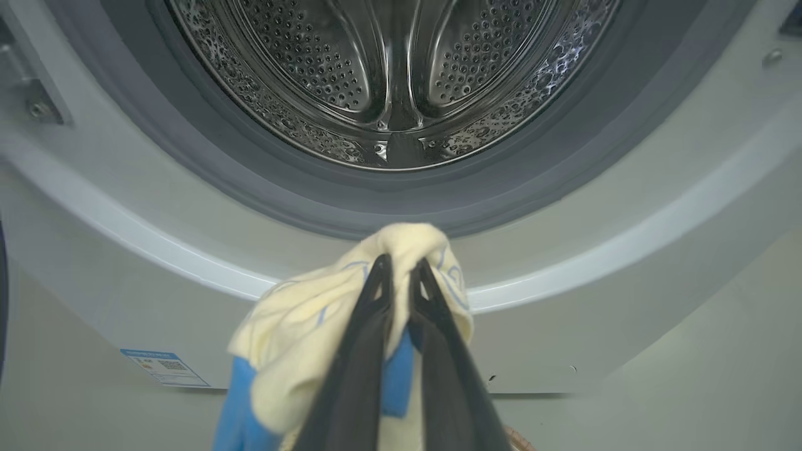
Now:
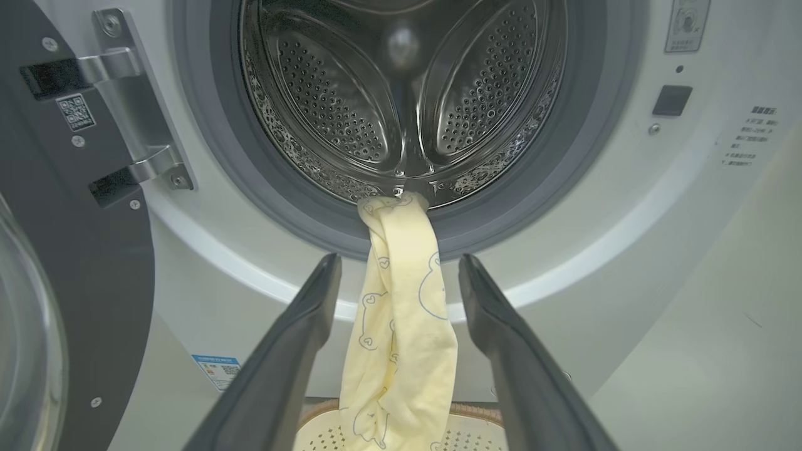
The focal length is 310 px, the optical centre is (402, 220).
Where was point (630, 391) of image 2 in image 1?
[628, 376]
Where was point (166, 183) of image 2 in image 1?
[22, 112]
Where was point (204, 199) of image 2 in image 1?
[83, 138]
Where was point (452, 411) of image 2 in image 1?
hidden
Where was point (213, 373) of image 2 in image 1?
[150, 367]
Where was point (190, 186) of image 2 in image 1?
[59, 119]
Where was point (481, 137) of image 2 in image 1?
[482, 85]
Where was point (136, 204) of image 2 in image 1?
out of view
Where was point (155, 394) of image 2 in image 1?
[86, 387]
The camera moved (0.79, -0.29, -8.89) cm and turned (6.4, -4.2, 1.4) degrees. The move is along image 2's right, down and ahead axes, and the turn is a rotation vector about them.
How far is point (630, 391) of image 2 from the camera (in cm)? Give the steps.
Match in image 1: (628, 376)
Lens distortion: small
Corrected for the turn = (628, 376) rotated by (-6.4, 4.2, -1.4) degrees = (687, 427)
Disparity in x = 687 - 630 = 57 px
Pixels from centre = 687 - 402 = 285 px
Depth = (focal length * move right - pixels from centre * move ahead) / disparity = (310 * 0.79 - 285 * (-8.89)) / 57 = (244.9 - (-2533.65)) / 57 = 2778.55 / 57 = 48.7 cm
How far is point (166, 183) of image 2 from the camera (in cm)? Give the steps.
Match in image 1: (22, 112)
Lens distortion: too large to triangulate
Depth by eye ~ 25.8 cm
